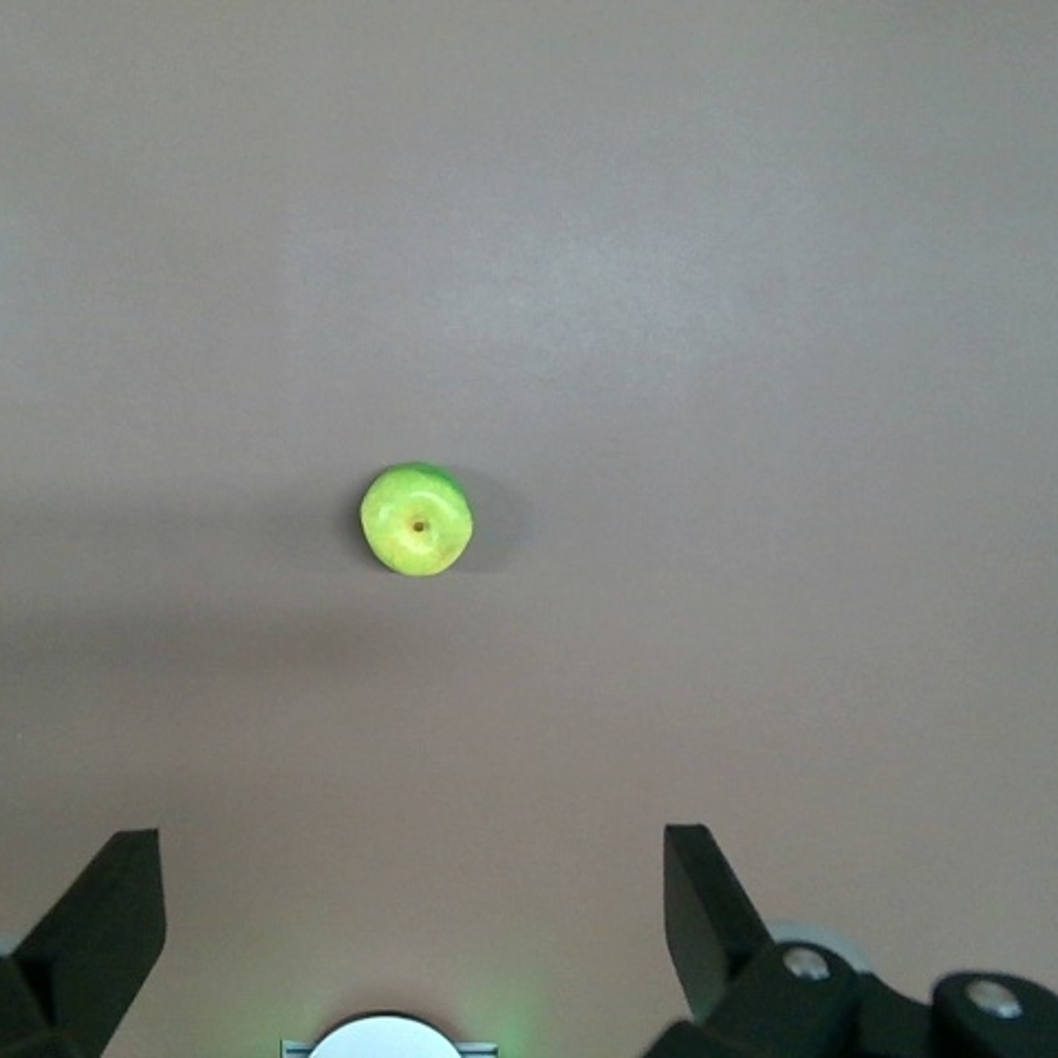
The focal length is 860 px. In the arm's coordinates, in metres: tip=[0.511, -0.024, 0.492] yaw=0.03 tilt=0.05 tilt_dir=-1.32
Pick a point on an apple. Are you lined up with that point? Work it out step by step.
Apple: pixel (417, 523)
Where the gripper would land: (441, 517)
Error right in the picture ≈ -0.016 m
Error up in the picture ≈ -0.006 m
Picture right, in the arm's axes = (cos(yaw), sin(yaw)) = (cos(0.03), sin(0.03)) = (1.000, 0.030)
Picture up, in the arm's axes = (-sin(yaw), cos(yaw)) = (-0.030, 1.000)
Move = error right * picture right + error up * picture up = -0.016 * (1.000, 0.030) + (-0.006) * (-0.030, 1.000) = (-0.016, -0.006) m
Target = tip + move = (0.511, -0.024) + (-0.016, -0.006) = (0.495, -0.030) m
Distance to move = sqrt((-0.016)^2 + (-0.006)^2) = 0.017 m
Lined up (within 0.02 m)? 0.017 < 0.02, so yes
